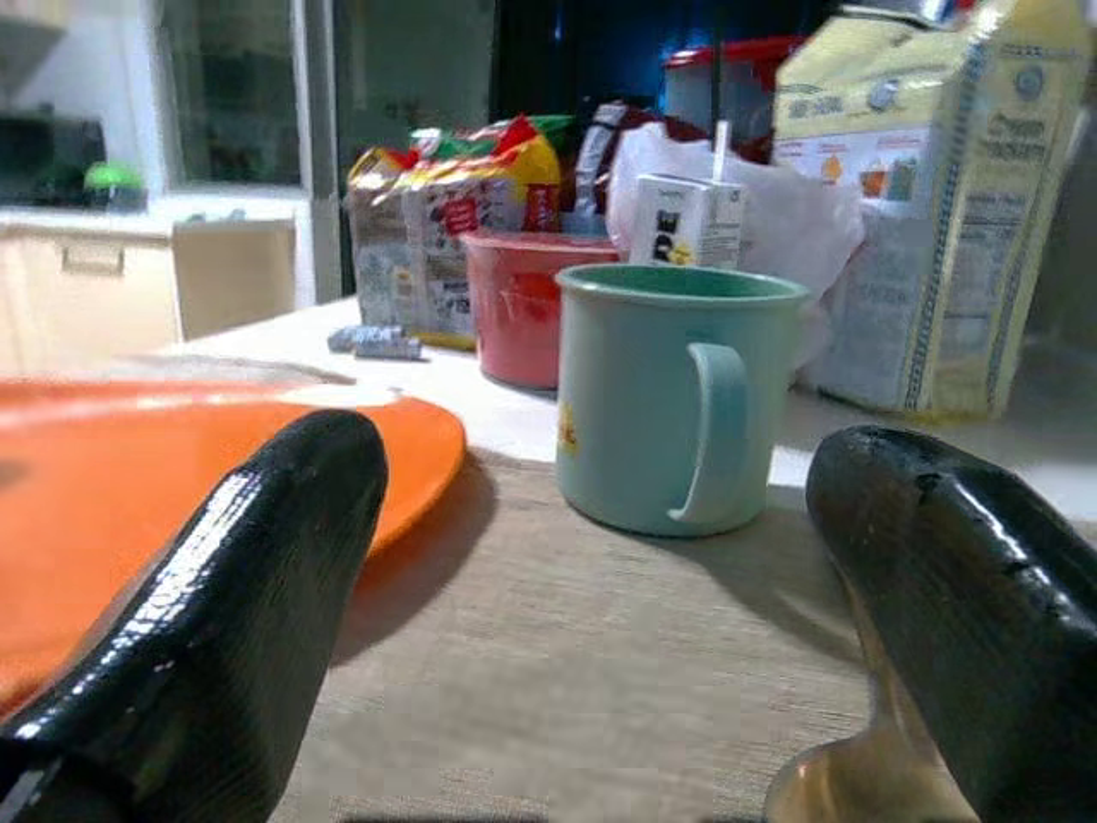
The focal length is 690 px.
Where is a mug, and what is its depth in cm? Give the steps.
Location: (662, 403)
Edges: (558, 392), (780, 410)
Size in the image = sqrt((780 - 558)^2 + (410 - 392)^2) = 223 px
True size ≈ 7.4 cm
Depth = focal length * true size / size in the image = 690 * 7.4 / 223 = 22.9 cm
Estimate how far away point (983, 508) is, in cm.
7.0
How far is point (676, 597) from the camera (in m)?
0.195
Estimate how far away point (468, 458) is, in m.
0.286
